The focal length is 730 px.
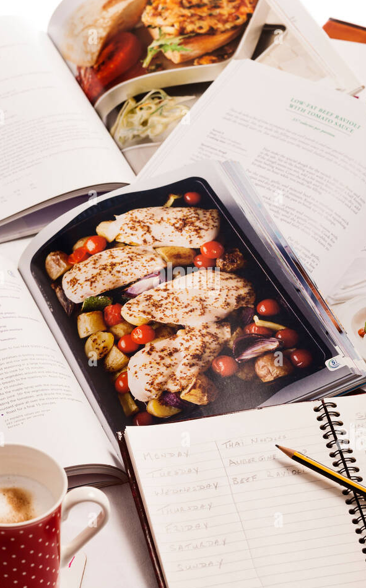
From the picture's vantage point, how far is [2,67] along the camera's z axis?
1051 millimetres

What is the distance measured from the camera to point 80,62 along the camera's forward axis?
43.0 inches

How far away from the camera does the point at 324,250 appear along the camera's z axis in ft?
2.86

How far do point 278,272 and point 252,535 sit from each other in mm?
300

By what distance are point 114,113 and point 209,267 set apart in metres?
0.36

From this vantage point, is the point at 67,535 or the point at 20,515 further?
the point at 67,535

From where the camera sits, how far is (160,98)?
1.04 meters

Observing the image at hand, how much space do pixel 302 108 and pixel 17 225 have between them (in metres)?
0.42

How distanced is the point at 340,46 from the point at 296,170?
0.35 metres

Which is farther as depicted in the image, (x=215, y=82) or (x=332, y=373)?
(x=215, y=82)

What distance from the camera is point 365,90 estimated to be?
109cm

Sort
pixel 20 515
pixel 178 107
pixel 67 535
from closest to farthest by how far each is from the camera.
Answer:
pixel 20 515, pixel 67 535, pixel 178 107

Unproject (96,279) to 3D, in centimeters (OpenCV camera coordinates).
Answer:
(-9, -2, 80)

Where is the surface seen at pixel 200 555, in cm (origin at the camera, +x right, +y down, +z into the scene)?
(1, 21, 59)

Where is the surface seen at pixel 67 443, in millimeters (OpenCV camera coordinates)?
(-105, 136, 662)

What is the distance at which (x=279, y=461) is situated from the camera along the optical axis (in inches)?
25.3

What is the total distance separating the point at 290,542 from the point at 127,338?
27 centimetres

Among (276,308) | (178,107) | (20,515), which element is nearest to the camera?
(20,515)

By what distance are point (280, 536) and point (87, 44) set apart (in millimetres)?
790

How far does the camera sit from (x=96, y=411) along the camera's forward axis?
72 centimetres

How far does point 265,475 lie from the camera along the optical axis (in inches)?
25.0

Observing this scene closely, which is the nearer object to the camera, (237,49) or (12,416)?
(12,416)

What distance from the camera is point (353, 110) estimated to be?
3.24 feet
